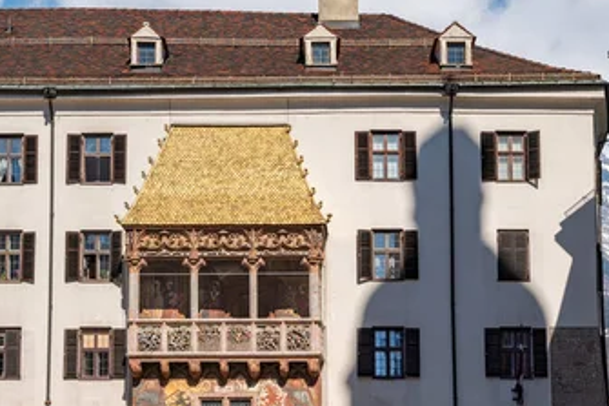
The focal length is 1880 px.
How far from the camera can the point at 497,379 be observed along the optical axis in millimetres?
57561

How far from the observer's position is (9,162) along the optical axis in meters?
59.6

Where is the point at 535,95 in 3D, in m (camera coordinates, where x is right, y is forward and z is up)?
(7.26, 59.08, 3.37)

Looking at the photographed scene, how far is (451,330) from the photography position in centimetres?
5794

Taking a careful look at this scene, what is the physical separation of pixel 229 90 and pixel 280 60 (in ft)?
9.35

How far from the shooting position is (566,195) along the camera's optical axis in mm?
58635

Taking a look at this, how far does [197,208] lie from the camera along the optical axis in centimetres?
5771

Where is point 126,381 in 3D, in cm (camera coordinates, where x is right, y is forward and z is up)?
(-546, 5776, -546)

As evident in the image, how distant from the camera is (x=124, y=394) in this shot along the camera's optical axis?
189 feet

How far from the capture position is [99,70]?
61171mm

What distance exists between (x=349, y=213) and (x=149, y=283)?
6.60 m

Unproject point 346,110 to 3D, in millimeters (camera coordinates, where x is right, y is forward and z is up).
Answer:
(1326, 59576, 2939)

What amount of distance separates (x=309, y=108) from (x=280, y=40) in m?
4.31

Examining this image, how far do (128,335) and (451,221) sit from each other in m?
10.6

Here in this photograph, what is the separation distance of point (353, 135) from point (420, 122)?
7.10 feet

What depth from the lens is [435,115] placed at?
59.4m

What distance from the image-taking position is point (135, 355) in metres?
56.7

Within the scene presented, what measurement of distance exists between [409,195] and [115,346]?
10.3 metres
